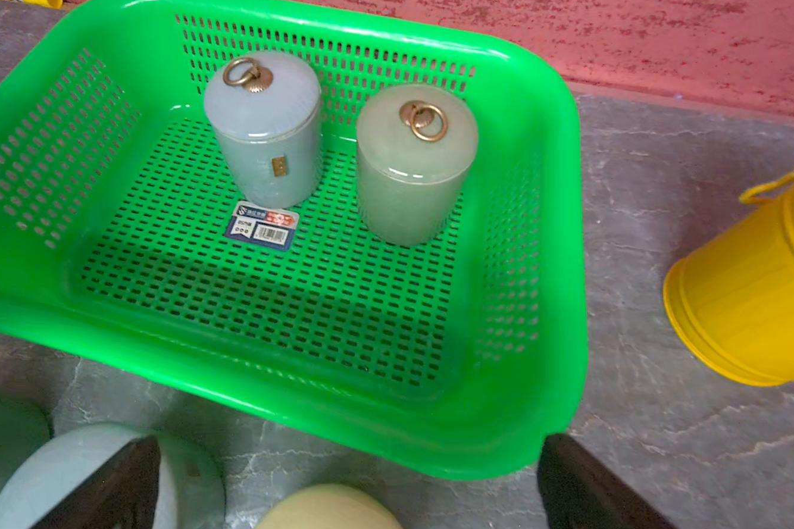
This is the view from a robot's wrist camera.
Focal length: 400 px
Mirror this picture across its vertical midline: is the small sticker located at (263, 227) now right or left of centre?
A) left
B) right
B
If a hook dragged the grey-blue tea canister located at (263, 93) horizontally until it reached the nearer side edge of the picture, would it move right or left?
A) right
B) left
B
